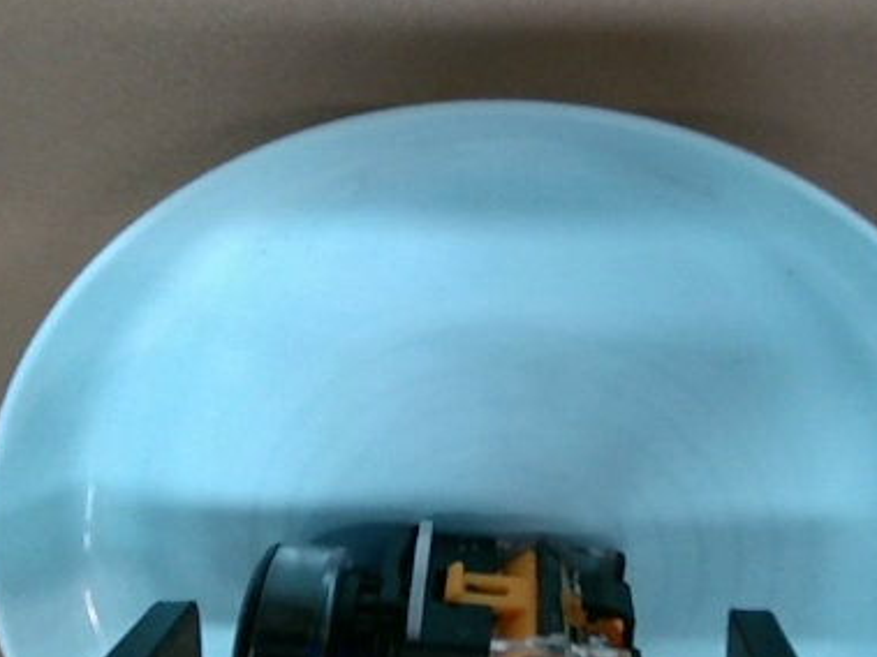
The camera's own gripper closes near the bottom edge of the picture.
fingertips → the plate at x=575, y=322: 60 mm.
